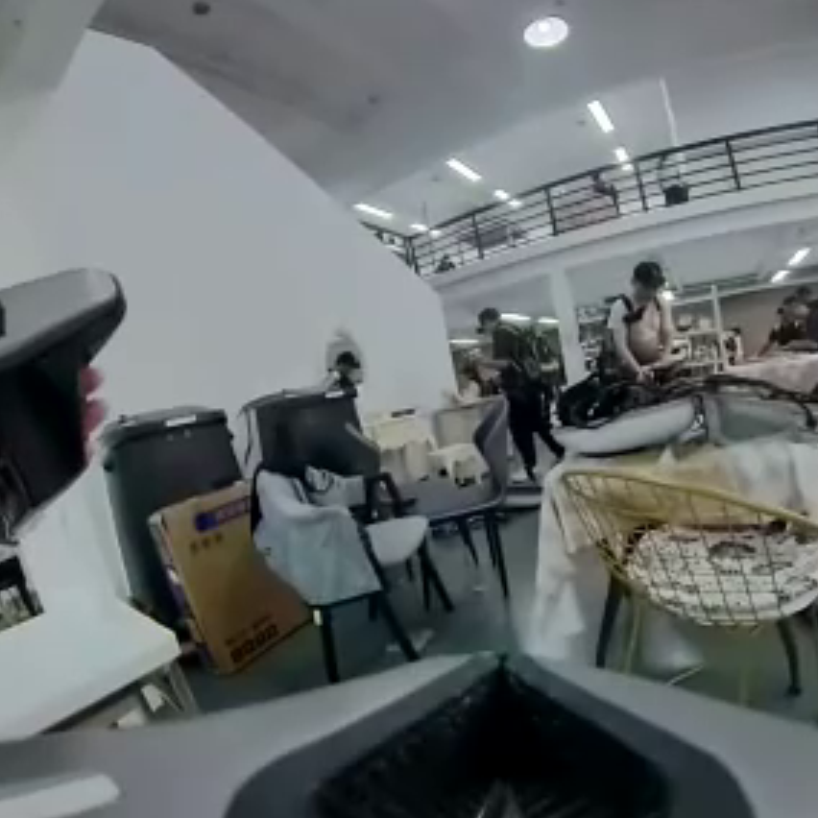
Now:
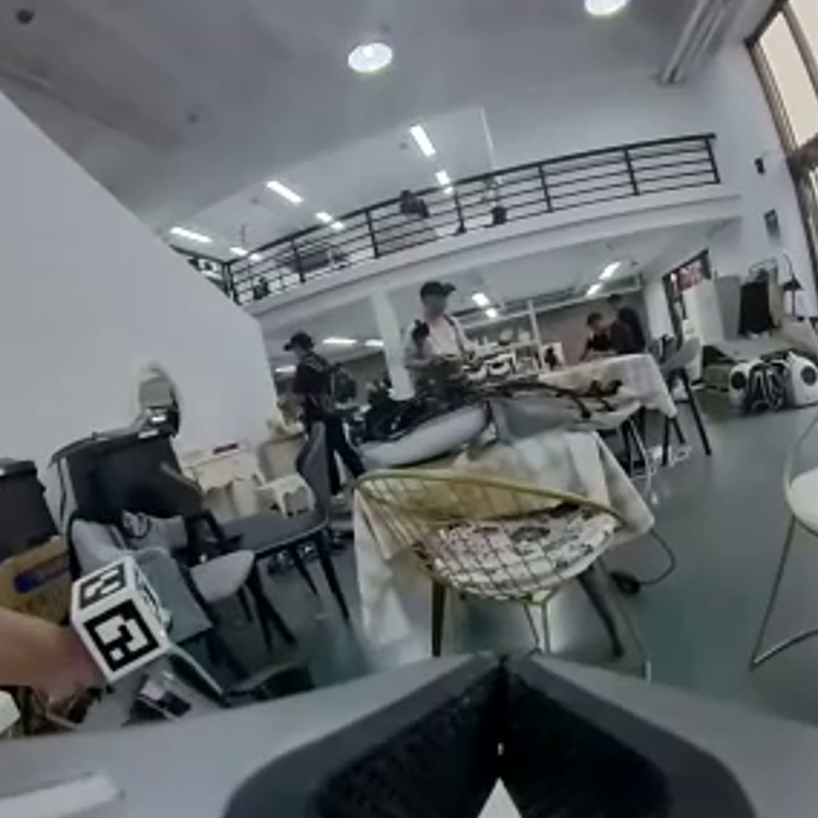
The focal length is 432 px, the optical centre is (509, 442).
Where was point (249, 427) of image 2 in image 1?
[425, 395]
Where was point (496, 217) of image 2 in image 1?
[679, 195]
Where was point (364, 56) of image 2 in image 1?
[540, 31]
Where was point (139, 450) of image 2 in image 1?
[325, 409]
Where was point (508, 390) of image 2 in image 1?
[716, 384]
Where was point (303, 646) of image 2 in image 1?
[460, 615]
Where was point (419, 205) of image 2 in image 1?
[599, 183]
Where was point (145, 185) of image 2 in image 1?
[332, 164]
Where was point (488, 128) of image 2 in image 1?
[669, 102]
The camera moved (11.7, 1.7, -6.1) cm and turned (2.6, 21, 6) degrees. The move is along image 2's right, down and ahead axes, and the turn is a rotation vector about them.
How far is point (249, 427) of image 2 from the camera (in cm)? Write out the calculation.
Match in image 1: (425, 395)
Lens distortion: too large to triangulate
Depth ~ 374.2 cm
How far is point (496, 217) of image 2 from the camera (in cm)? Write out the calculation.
Match in image 1: (679, 195)
Lens distortion: too large to triangulate
Depth ~ 528.9 cm
